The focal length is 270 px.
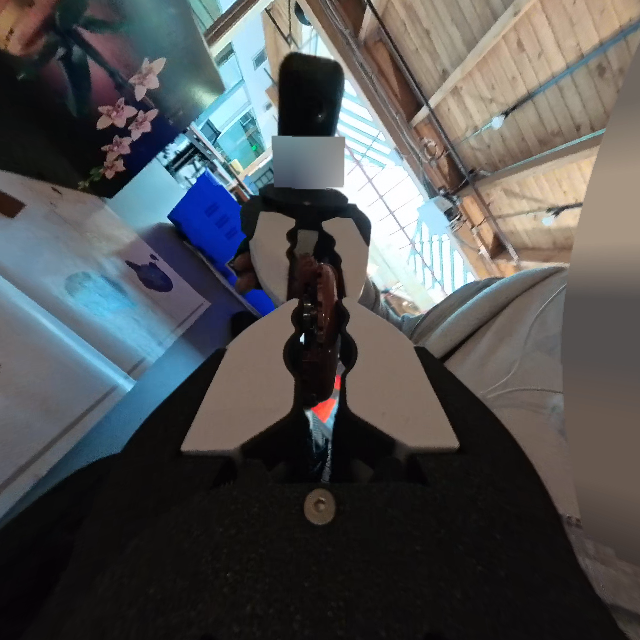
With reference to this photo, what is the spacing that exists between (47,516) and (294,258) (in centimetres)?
15.2

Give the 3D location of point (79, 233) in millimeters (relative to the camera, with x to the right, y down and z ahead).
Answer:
(-207, -75, 231)

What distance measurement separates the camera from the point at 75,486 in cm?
11.0

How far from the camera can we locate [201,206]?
430mm

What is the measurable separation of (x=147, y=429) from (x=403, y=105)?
190.94 inches

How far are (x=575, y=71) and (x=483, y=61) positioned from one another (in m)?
0.87

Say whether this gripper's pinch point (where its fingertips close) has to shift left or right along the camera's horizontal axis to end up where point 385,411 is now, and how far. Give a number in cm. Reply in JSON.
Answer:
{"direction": "right", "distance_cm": 1.7}

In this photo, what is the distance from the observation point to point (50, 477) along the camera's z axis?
111 millimetres

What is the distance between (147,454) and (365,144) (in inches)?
235.42

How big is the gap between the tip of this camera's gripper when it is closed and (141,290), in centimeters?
19.8

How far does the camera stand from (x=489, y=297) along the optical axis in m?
0.32

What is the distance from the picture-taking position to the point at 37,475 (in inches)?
4.15

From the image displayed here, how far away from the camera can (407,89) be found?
11.839ft

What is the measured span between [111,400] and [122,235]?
0.725ft

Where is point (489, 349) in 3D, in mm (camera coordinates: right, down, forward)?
(183, 31, 289)

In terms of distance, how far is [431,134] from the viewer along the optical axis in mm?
3770

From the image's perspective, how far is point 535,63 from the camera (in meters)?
2.35

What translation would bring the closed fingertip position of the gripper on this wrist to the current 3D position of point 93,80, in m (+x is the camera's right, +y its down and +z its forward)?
(-0.165, -0.166, 0.052)

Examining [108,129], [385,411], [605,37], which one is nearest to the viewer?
[385,411]

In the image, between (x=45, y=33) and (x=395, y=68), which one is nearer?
(x=45, y=33)

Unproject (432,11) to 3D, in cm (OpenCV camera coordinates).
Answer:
(115.5, -315.8, 274.9)

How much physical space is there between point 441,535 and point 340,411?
0.113ft

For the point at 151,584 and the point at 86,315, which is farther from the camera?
the point at 86,315

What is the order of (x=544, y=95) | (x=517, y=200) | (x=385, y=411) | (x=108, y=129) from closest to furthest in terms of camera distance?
(x=385, y=411) < (x=108, y=129) < (x=544, y=95) < (x=517, y=200)

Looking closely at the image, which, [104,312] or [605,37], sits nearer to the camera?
[104,312]

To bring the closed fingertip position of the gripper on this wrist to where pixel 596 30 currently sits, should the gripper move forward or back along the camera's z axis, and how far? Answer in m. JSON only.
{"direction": "forward", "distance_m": 1.786}

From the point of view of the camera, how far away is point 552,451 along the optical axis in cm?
19.0
